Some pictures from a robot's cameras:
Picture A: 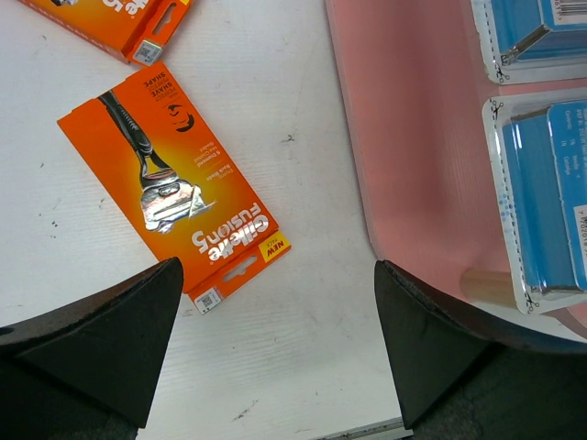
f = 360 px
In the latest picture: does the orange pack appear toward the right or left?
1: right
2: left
2: left
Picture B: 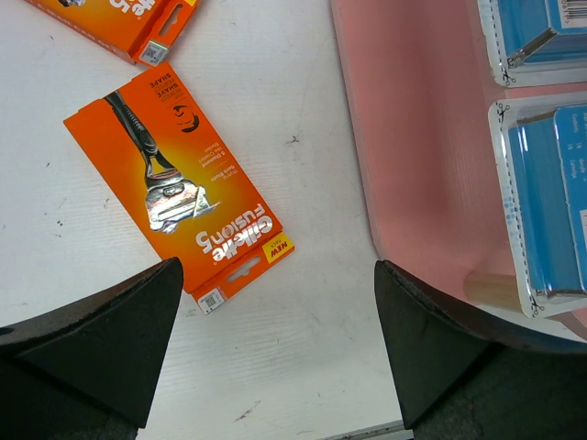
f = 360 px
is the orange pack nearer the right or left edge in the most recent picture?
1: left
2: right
1: left
